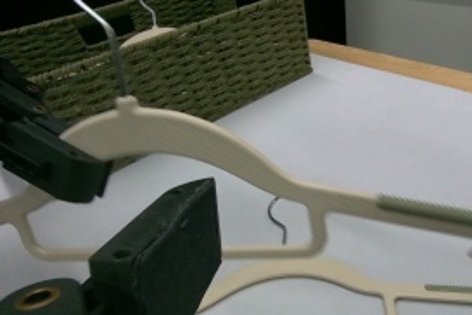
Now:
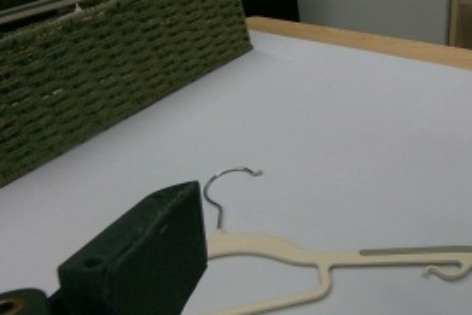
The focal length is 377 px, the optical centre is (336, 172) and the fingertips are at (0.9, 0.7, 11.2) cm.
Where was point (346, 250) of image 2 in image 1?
[411, 283]
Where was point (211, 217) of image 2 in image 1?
[276, 236]
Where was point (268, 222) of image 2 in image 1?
[332, 246]
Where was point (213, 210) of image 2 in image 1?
[278, 229]
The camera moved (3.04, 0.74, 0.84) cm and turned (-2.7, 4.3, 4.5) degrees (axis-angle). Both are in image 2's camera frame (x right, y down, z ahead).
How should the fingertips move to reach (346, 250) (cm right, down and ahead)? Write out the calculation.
Match in image 1: (411, 283)
Lens distortion: small
Corrected for the turn = (411, 283) rotated by (2.7, -4.3, -4.5) degrees = (389, 258)
Disparity in x = 389 - 346 = 43 px
Pixels from centre = 389 - 336 = 53 px
Depth = (focal length * move right - pixels from centre * move ahead) / disparity = (377 * 3.04 - 53 * 0.84) / 43 = (1146.08 - 44.52) / 43 = 1101.56 / 43 = 25.6 cm
Right of the camera = (x - centre x) * depth / focal length = (346 - 336) * 25.6 / 377 = 0.7 cm
Down from the camera = (y - centre y) * depth / focal length = (250 - 172) * 25.6 / 377 = 5.3 cm
Offset = (right, down, depth) - fingertips = (0.7, 5.3, 25.6) - (0.9, 0.7, 11.2) = (-0.2, 4.6, 14.4) cm
Between the fingers? no
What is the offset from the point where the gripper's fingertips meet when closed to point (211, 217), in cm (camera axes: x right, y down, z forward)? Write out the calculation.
Match in image 1: (276, 236)
Lens distortion: small
Corrected for the turn = (276, 236) rotated by (2.7, -4.3, -4.5) degrees = (252, 224)
Disparity in x = 252 - 211 = 41 px
Pixels from centre = 252 - 336 = -84 px
Depth = (focal length * move right - pixels from centre * move ahead) / disparity = (377 * 3.04 - (-84) * 0.84) / 41 = (1146.08 - (-70.56)) / 41 = 1216.64 / 41 = 29.7 cm
Right of the camera = (x - centre x) * depth / focal length = (211 - 336) * 29.7 / 377 = -9.8 cm
Down from the camera = (y - centre y) * depth / focal length = (217 - 172) * 29.7 / 377 = 3.5 cm
Offset = (right, down, depth) - fingertips = (-9.8, 3.5, 29.7) - (0.9, 0.7, 11.2) = (-10.7, 2.8, 18.5) cm
Between the fingers? no
